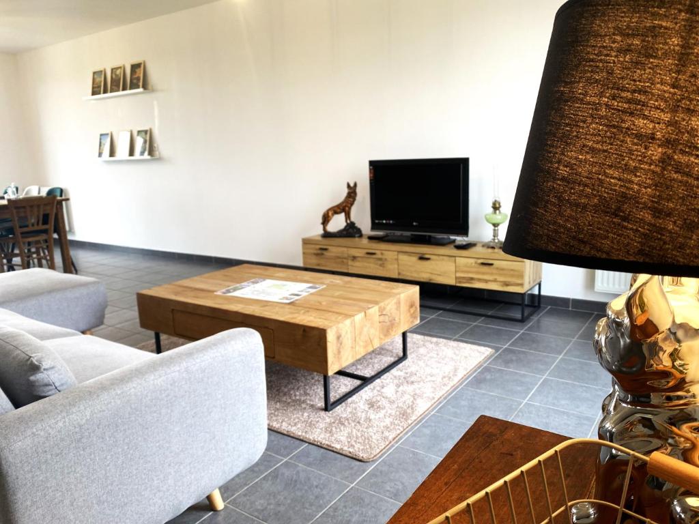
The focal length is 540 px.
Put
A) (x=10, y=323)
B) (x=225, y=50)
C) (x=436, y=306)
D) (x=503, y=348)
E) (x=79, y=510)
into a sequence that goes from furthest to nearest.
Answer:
(x=225, y=50) → (x=436, y=306) → (x=503, y=348) → (x=10, y=323) → (x=79, y=510)

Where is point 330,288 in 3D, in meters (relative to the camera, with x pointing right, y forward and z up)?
(-0.11, 3.05, -0.15)

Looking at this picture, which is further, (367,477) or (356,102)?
(356,102)

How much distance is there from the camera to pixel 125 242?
723 cm

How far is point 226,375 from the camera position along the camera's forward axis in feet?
5.70

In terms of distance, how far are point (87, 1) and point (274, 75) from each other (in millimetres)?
2053

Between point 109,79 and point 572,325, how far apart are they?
6.04 meters

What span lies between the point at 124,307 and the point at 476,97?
131 inches

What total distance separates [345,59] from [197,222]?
8.80 feet

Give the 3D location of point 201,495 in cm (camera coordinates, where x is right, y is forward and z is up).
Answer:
(-47, 173, -74)

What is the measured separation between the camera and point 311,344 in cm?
242

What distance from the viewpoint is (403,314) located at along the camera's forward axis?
289 centimetres

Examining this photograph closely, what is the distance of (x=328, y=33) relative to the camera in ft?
16.0

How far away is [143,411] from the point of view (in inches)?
59.2

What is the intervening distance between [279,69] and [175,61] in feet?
4.94

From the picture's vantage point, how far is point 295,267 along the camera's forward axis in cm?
561

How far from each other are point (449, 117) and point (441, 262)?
3.92 ft

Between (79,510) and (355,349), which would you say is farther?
(355,349)

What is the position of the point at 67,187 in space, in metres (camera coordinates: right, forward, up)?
(-4.07, 7.82, 1.08)

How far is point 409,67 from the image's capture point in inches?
175

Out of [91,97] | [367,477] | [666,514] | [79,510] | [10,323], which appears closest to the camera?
[666,514]

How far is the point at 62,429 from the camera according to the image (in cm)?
133

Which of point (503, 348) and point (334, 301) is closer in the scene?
point (334, 301)
